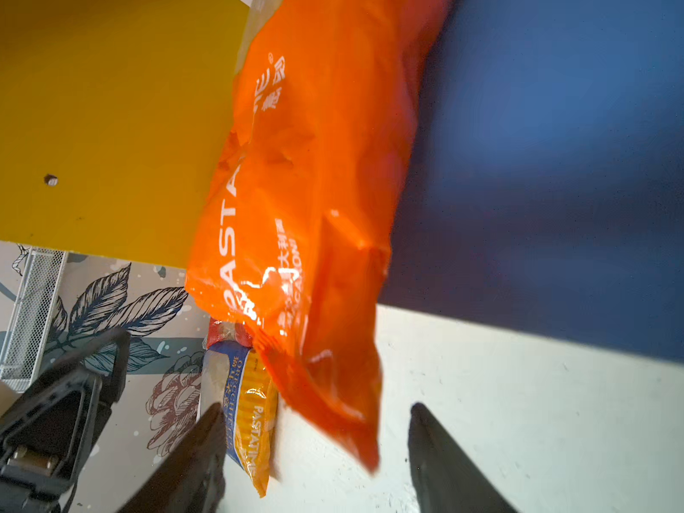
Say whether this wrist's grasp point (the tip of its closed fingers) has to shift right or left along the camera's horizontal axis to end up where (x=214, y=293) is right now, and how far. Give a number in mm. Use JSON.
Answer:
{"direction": "left", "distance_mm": 66}

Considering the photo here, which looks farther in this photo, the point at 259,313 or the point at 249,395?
the point at 249,395

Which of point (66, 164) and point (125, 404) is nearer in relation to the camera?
point (66, 164)

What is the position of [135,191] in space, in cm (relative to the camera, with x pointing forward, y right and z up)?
(17.4, -13.4, 3.9)

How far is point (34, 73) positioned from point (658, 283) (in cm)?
34.5

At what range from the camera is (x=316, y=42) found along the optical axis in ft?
0.389

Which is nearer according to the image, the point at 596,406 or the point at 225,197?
the point at 225,197

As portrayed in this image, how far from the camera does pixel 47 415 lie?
19.6 centimetres

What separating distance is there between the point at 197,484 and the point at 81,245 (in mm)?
159

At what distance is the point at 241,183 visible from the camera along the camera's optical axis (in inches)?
5.36

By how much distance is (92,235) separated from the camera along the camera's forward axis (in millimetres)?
161

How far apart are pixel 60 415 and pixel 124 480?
0.657 m

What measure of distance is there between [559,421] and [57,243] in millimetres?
313

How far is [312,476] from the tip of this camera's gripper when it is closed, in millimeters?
317

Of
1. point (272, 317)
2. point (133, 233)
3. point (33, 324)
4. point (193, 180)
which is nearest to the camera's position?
point (272, 317)

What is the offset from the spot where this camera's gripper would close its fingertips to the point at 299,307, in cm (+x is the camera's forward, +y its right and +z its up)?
(1.6, -0.8, 3.1)

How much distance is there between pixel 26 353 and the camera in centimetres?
52.0

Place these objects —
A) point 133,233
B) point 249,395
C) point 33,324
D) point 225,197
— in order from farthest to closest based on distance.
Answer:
point 33,324
point 249,395
point 133,233
point 225,197

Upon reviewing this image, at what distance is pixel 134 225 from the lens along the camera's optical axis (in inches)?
6.87

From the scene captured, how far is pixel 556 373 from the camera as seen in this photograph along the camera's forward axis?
0.635 ft

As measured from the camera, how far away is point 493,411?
21.6cm

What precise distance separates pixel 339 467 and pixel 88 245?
1.003ft

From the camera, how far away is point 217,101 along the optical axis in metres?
0.205

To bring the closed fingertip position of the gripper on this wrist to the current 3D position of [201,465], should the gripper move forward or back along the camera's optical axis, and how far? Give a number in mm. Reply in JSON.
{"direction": "back", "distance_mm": 23}

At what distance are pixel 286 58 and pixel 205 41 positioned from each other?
117mm

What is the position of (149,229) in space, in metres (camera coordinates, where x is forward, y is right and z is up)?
(0.180, -0.128, 0.017)

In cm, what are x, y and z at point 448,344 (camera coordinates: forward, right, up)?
(24.7, 8.6, -6.8)
